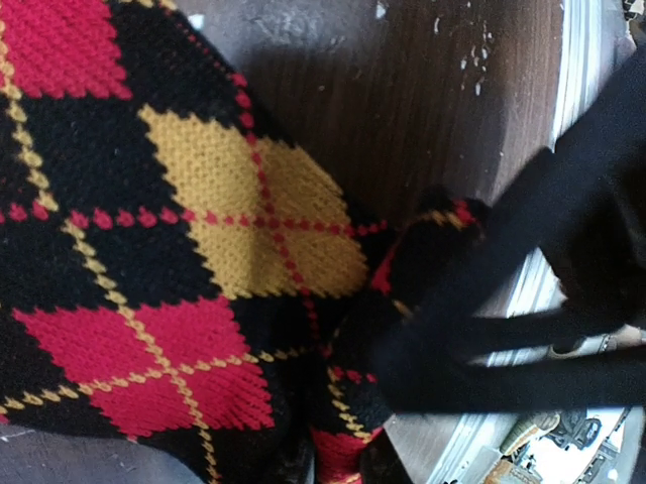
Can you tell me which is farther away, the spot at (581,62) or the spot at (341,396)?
It would be the spot at (581,62).
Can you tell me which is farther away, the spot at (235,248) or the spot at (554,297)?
It would be the spot at (554,297).
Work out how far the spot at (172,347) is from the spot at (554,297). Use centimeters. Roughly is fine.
That's roughly 35 centimetres.
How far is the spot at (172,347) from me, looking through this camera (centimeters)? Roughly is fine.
Depth: 6 centimetres.
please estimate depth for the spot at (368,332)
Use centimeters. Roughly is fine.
Roughly 7 centimetres.
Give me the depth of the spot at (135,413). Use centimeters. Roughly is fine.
It's 6 centimetres away.
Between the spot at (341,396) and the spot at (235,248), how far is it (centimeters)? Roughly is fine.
Roughly 4 centimetres in a straight line.
